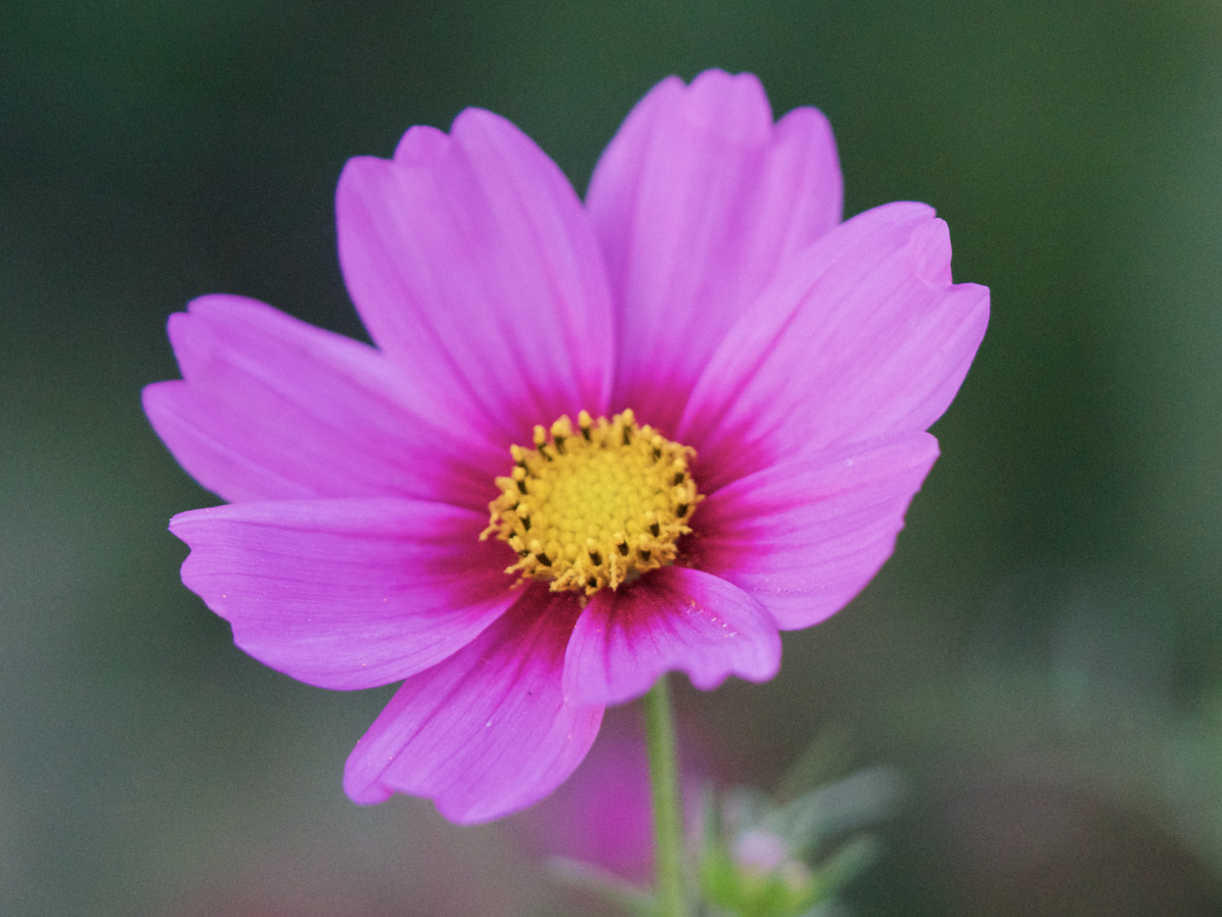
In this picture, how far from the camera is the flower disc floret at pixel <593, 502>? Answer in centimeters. That's 18.6 cm.
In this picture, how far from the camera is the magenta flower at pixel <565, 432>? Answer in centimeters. That's 19.1 cm.
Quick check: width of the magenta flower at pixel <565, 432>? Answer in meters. About 0.062 m, judging by the image.
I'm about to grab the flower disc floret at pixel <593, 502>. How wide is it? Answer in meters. Somewhere near 0.017 m.
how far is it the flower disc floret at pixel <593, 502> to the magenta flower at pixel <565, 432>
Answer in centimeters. Approximately 0.8 cm.
